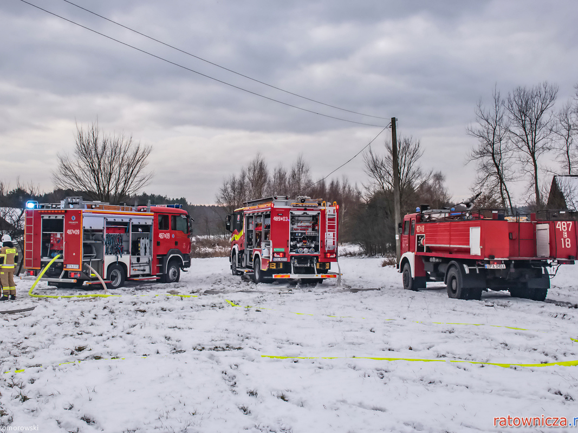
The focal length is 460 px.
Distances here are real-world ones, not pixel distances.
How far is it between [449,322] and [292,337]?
10.9 ft

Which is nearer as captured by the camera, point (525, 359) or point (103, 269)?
point (525, 359)

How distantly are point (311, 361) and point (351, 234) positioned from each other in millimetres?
28706

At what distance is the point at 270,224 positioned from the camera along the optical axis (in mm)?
15707

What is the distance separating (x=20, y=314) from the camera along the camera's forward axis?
31.0 ft

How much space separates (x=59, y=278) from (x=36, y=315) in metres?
5.17

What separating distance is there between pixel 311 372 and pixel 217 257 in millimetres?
26959

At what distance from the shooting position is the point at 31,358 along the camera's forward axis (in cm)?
598

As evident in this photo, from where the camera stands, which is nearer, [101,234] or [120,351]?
[120,351]

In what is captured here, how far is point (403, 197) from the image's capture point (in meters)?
30.5

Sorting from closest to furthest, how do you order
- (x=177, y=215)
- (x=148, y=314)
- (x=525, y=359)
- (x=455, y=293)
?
(x=525, y=359) < (x=148, y=314) < (x=455, y=293) < (x=177, y=215)

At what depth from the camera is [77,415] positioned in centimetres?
412

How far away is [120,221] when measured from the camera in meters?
15.0

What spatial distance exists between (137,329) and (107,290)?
22.9 feet

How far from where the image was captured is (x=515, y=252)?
1177 centimetres

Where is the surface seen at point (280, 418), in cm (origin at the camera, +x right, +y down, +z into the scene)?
(-7, 183, 416)

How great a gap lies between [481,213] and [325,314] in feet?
18.4

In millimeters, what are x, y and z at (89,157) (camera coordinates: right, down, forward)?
(-11256, -3318, 25691)

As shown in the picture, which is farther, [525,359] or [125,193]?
[125,193]

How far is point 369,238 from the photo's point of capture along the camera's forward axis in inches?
1274

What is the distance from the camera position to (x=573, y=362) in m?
5.89

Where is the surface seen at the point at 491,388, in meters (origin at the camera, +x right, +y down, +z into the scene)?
(2.13, 1.81, 4.88)

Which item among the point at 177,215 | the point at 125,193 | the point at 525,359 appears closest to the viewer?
the point at 525,359
